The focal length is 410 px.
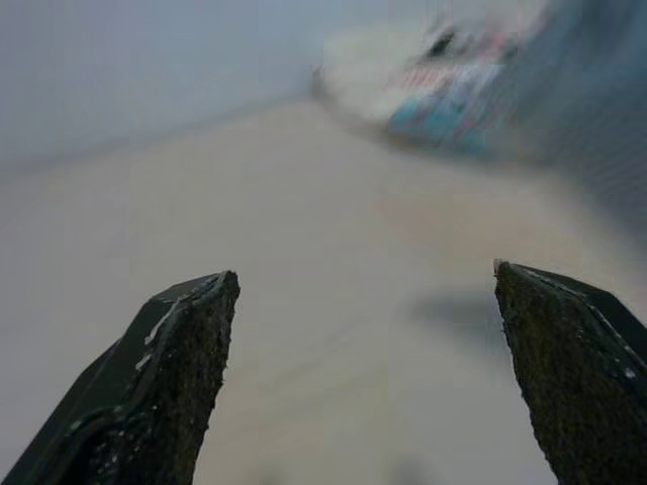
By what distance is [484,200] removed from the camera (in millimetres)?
392

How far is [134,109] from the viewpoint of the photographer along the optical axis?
789mm

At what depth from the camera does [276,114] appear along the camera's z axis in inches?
30.04

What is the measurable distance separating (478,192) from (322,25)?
555 mm

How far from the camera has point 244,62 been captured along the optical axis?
788 millimetres

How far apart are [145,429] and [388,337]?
0.761 feet

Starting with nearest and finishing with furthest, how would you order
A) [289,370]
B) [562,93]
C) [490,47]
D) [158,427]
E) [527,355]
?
[158,427] < [527,355] < [289,370] < [562,93] < [490,47]

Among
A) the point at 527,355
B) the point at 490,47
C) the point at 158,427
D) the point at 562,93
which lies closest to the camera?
the point at 158,427

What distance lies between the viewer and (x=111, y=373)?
6.2 centimetres

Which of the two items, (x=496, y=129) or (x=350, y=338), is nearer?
(x=350, y=338)

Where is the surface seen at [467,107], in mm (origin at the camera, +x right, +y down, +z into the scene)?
(154, -146, 445)

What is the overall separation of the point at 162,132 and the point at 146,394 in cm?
83.9

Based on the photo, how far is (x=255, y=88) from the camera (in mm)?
809

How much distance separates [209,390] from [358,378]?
18.2 centimetres

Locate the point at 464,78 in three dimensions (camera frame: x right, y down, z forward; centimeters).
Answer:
(14.7, -17.4, 43.4)

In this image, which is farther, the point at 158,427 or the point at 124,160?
the point at 124,160

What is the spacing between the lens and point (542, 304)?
83mm

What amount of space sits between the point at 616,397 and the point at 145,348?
73 millimetres

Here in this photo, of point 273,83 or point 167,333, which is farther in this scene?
point 273,83

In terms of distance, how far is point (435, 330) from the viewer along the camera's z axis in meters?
0.28

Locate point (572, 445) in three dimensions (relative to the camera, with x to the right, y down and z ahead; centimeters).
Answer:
(4.4, 3.6, 7.2)

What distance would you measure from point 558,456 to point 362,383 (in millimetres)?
183

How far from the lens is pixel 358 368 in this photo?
10.35 inches
